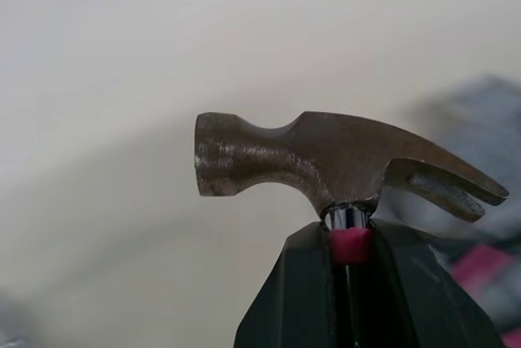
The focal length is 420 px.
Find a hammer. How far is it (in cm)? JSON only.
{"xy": [329, 156], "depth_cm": 9.8}
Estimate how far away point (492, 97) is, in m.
0.24
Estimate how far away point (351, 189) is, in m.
0.10
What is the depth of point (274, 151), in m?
0.10
